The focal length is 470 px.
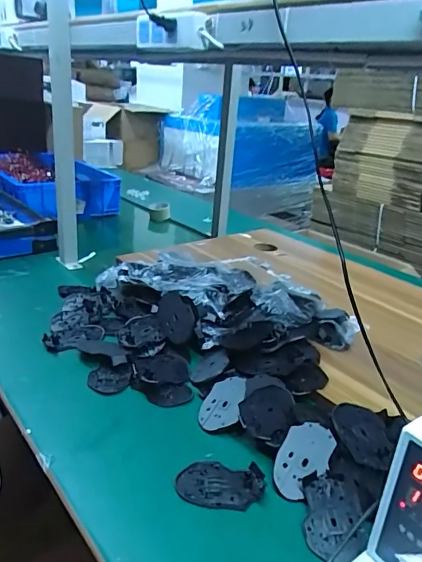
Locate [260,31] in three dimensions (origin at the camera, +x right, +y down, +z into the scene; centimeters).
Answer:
(7.0, -35.3, 66.6)

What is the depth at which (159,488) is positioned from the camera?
617mm

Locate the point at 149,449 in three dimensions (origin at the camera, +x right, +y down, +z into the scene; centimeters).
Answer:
(-9.0, 24.6, 68.0)

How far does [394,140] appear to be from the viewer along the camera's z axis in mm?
1976

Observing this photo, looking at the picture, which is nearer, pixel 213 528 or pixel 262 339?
pixel 213 528

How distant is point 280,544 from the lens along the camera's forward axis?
54.6 centimetres

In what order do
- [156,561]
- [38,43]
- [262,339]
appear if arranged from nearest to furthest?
[156,561]
[262,339]
[38,43]

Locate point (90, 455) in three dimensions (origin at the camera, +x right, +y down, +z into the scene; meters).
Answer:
(-0.174, 0.251, 0.672)

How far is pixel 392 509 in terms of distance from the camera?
474mm

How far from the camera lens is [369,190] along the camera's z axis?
6.781 feet

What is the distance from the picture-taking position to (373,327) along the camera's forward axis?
39.72 inches

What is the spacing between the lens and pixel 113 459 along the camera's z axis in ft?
2.177

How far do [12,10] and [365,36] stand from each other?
1.090 metres

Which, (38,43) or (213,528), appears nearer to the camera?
(213,528)

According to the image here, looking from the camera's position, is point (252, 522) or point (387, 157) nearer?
point (252, 522)

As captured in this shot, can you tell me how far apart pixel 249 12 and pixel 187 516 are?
670mm

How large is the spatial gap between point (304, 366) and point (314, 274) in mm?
638

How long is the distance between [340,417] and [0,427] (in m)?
0.901

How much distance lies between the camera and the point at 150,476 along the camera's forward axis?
2.068 ft

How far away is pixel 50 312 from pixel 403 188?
155.0 cm

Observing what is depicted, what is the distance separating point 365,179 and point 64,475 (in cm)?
186.2

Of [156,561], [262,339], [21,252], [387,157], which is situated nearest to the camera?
[156,561]

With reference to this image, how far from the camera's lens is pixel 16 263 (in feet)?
4.376
